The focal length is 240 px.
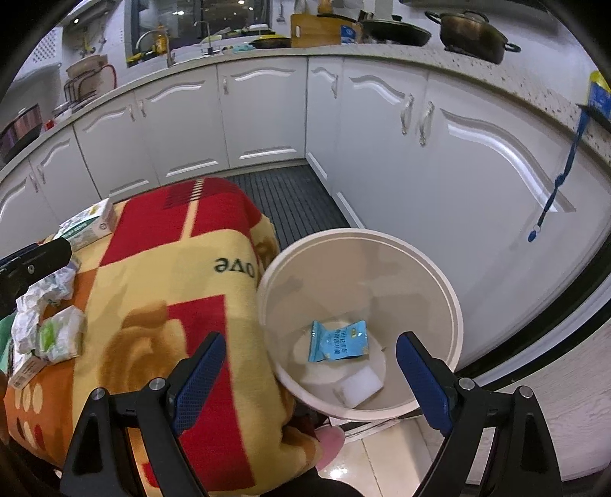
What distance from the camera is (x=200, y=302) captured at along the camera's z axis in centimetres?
18.8

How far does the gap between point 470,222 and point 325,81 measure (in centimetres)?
84.9

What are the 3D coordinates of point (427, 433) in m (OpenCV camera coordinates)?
(0.348, 0.467, 0.495)

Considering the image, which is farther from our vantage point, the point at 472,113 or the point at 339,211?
the point at 339,211

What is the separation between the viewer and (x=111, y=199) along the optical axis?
107.3cm

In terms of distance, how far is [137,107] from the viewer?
749 mm

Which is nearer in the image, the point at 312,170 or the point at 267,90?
the point at 267,90

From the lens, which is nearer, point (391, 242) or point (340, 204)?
point (391, 242)

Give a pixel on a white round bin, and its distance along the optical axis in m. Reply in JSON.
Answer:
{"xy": [361, 245], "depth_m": 0.358}

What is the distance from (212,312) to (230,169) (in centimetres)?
132.2

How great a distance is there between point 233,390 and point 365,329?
14.70 inches

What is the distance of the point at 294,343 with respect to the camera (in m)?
0.444

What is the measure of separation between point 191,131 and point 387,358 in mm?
1346

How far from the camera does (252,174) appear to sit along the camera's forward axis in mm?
1321

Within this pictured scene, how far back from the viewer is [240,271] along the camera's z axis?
0.217m

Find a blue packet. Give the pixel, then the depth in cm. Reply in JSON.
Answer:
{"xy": [338, 341], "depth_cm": 45.8}

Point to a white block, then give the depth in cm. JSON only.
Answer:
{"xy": [363, 386], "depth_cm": 40.4}

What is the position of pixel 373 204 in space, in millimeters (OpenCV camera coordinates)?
(212, -215, 719)

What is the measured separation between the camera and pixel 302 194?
1169mm

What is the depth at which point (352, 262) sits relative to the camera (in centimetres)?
38.0
